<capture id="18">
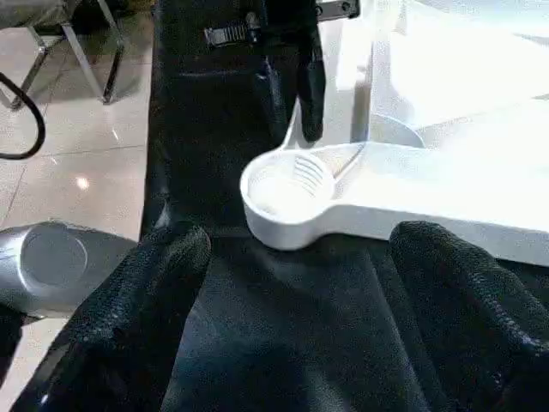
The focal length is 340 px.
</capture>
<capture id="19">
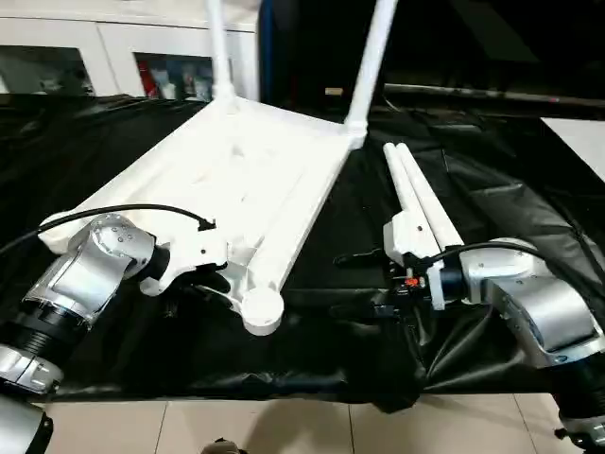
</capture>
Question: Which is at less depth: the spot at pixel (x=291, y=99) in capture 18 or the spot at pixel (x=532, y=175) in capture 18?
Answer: The spot at pixel (x=532, y=175) in capture 18

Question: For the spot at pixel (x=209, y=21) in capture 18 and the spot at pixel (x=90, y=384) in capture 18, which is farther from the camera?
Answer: The spot at pixel (x=209, y=21) in capture 18

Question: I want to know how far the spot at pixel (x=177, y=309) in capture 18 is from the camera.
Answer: 3.1 inches

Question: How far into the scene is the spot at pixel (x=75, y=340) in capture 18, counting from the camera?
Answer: 2.2 inches

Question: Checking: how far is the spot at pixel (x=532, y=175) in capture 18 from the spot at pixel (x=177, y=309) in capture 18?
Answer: 10.8 inches

